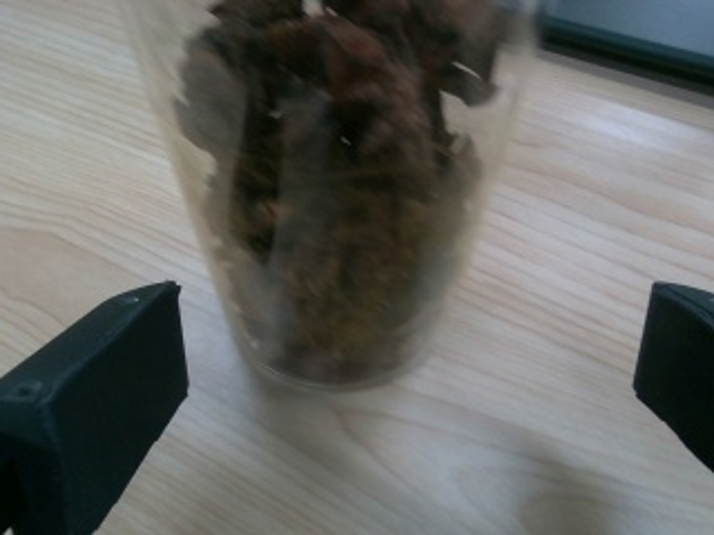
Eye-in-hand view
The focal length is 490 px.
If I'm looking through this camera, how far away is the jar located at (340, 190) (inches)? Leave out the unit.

3.1

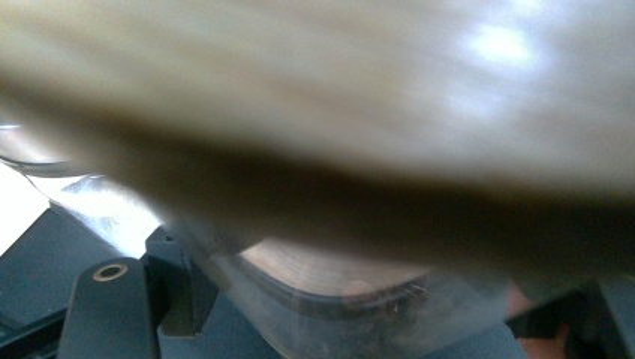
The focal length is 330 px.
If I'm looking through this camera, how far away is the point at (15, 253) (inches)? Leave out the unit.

6.6

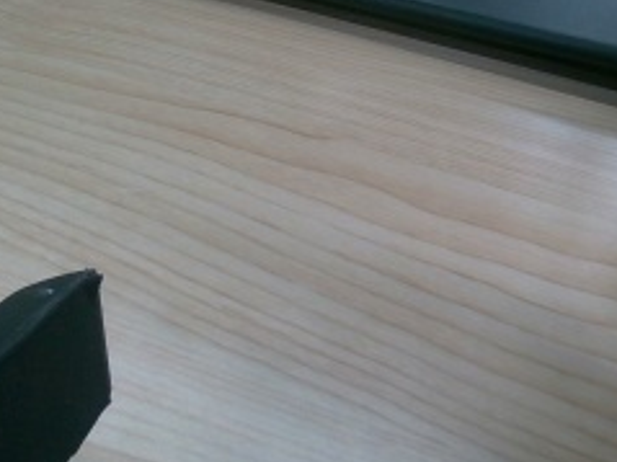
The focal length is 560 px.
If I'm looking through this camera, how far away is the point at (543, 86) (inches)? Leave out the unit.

8.2

